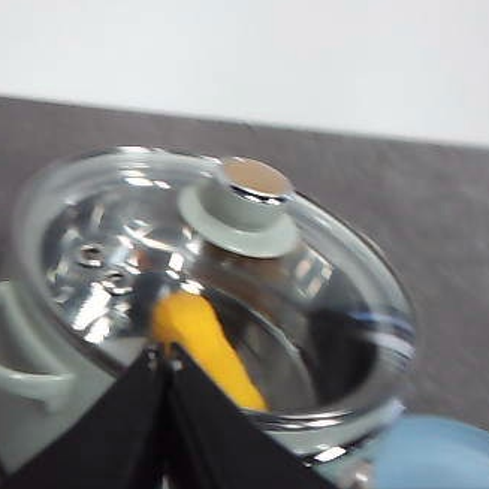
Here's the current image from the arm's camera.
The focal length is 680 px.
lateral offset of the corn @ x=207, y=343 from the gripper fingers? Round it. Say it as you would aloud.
Right by one inch.
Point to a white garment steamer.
White garment steamer not visible.
